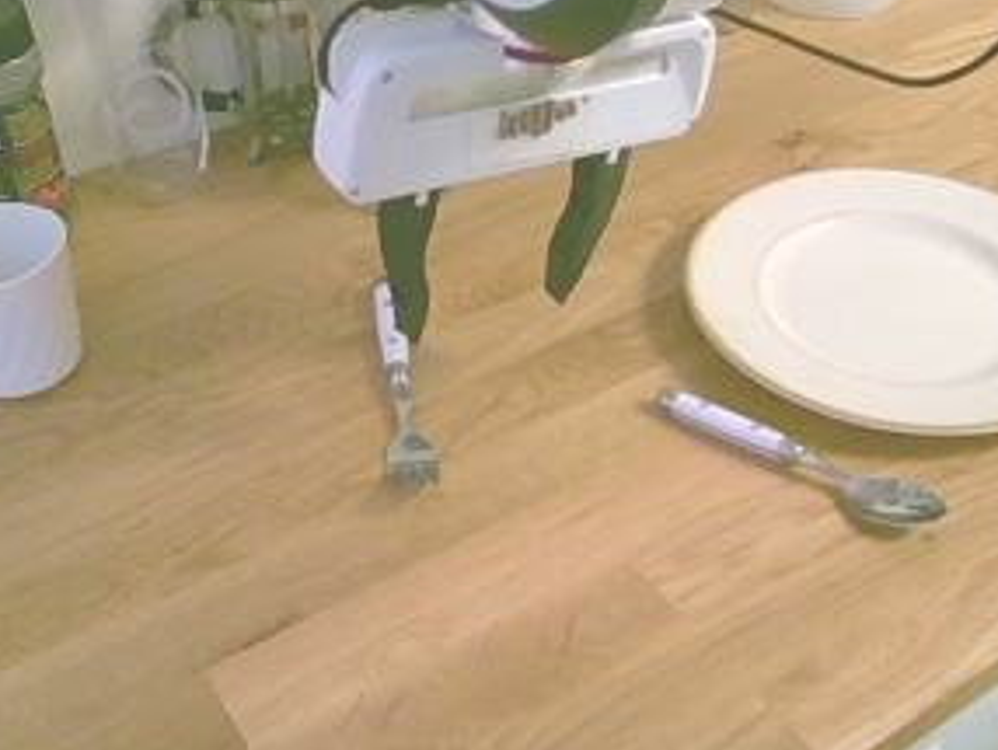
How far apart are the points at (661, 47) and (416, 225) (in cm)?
14.3
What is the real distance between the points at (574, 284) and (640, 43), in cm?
15.2
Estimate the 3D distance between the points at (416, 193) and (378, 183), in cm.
2.9
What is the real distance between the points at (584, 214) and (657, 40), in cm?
10.8
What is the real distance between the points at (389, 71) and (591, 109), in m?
0.115
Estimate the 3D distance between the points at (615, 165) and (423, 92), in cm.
13.3
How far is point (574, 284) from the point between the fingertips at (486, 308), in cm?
4.8
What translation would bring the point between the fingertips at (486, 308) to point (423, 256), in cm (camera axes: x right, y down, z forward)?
-2.8, -2.6, -6.1
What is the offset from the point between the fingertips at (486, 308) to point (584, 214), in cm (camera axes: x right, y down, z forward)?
5.0, -4.9, -2.1
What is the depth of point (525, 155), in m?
0.641
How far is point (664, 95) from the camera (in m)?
0.667
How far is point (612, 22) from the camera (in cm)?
43.8
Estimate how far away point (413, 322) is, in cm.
68.3
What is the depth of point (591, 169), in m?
0.681
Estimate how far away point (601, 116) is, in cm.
65.3
